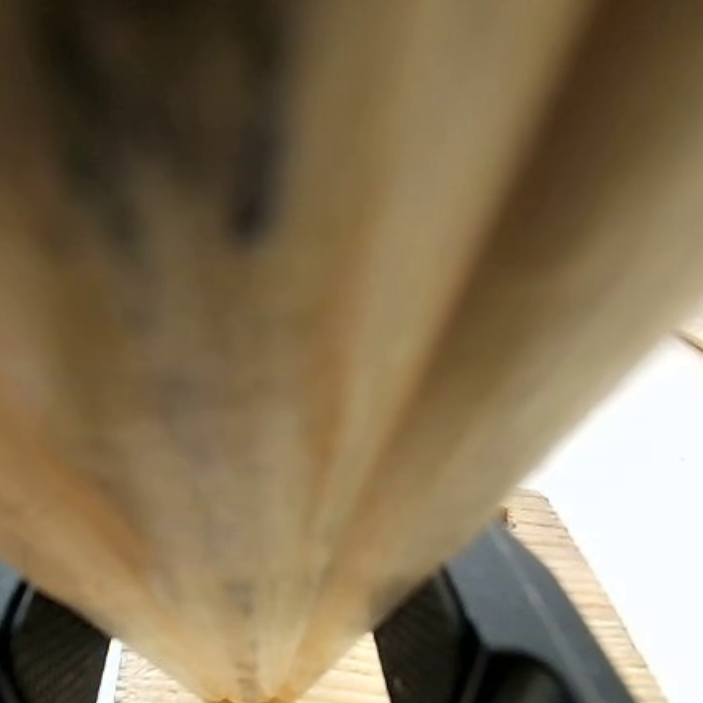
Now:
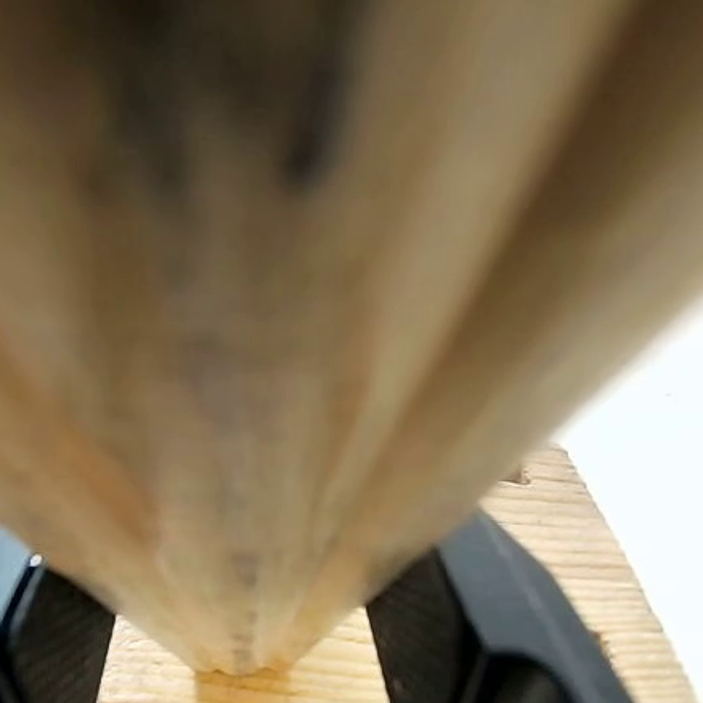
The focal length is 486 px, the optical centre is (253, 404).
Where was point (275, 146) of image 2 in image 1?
moved
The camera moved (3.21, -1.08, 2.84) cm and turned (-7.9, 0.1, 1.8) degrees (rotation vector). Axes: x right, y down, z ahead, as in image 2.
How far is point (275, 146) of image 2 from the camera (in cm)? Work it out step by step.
In image 1: it moved, so can't triangulate
Depth by eye ≈ 3.3 cm
